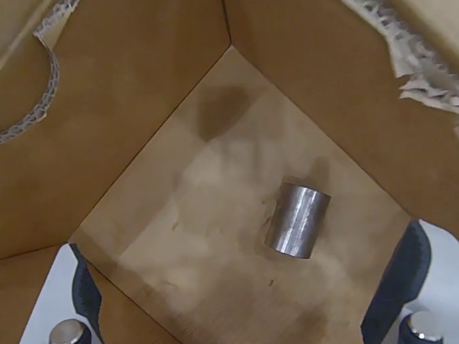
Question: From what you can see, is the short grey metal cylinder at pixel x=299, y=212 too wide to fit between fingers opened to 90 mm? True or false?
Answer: False

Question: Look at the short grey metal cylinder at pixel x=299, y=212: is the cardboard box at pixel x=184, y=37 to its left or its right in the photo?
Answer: Left

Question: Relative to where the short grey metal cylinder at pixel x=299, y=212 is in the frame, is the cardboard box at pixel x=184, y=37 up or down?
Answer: Up

